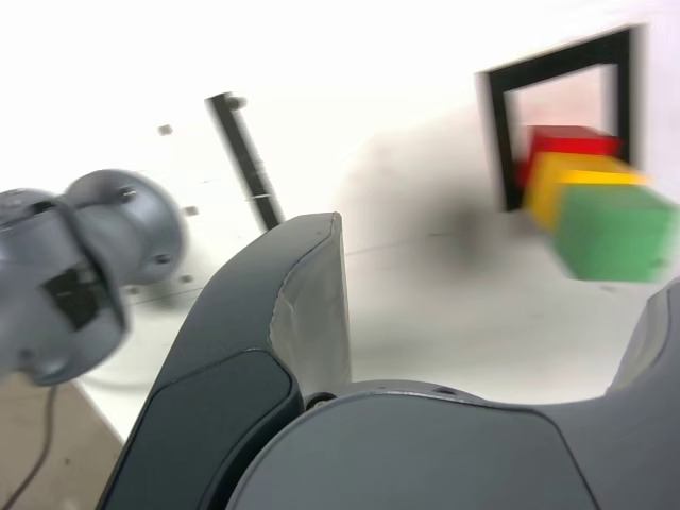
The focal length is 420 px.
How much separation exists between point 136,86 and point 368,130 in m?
0.173

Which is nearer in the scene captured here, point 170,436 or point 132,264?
point 170,436

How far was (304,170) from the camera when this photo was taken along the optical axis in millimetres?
321

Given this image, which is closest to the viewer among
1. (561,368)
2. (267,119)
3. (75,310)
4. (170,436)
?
(170,436)

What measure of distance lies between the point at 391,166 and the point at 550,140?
10.8cm

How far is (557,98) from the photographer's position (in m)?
0.280

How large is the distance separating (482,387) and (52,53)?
460mm

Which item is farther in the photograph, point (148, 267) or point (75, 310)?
point (148, 267)

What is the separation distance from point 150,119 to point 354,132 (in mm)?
155

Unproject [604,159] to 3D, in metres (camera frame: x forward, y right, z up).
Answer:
(0.245, 0.160, 0.057)

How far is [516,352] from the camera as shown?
1.264 ft

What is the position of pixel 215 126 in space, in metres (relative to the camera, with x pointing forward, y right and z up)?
(0.310, -0.091, 0.097)

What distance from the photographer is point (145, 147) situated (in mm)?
323

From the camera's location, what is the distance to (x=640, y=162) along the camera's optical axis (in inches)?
11.61

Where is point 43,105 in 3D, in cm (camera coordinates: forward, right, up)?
(31.4, -22.5, 11.5)

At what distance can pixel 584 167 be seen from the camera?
232 mm

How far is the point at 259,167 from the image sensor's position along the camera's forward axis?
12.69 inches

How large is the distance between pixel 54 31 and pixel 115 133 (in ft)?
0.244

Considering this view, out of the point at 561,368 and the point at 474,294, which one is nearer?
the point at 474,294

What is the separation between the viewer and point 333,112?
298mm

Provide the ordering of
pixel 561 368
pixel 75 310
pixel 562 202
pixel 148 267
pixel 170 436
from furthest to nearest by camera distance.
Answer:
pixel 561 368
pixel 148 267
pixel 75 310
pixel 562 202
pixel 170 436

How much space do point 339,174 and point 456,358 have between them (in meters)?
0.210

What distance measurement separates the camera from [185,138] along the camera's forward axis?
316mm
